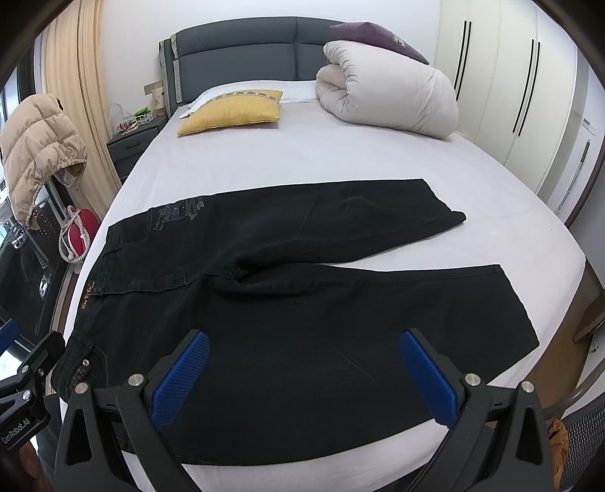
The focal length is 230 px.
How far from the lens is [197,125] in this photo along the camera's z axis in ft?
2.476

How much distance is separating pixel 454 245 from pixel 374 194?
200 millimetres

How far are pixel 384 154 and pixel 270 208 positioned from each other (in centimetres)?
44.4

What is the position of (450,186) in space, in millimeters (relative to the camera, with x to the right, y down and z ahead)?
(423, -220, 544)

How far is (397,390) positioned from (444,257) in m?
0.255

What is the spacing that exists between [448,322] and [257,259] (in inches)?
11.21

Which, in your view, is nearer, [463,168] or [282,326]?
[282,326]

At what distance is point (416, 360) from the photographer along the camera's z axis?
3.63 inches

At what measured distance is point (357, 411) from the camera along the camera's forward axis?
0.674 ft

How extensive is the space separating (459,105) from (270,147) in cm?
202.5

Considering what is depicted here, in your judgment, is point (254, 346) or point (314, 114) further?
point (314, 114)

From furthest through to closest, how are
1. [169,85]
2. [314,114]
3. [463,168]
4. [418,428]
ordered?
[169,85]
[314,114]
[463,168]
[418,428]

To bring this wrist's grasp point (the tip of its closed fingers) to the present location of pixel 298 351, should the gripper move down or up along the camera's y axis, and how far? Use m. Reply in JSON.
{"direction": "down", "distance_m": 0.063}

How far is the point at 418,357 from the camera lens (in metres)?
0.090

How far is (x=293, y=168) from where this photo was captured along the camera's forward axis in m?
0.541

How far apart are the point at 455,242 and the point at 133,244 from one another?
0.610 m

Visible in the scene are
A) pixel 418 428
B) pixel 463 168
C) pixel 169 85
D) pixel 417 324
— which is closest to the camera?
pixel 418 428

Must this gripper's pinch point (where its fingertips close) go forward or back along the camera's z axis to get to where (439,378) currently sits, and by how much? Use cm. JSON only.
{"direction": "back", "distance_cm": 5.8}

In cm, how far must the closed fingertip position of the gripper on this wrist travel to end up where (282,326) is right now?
14.9

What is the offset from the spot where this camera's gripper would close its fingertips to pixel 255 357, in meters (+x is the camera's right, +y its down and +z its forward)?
(-0.054, 0.068, 0.114)

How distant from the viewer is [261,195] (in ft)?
1.458

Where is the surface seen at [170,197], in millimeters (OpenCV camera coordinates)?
(-305, -152, 461)

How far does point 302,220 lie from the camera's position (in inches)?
15.76

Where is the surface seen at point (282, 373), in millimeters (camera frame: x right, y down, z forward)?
(-22, 119, 232)

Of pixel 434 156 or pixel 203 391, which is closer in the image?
pixel 203 391

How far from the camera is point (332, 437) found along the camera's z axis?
0.187 metres

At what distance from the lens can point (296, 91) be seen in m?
1.134
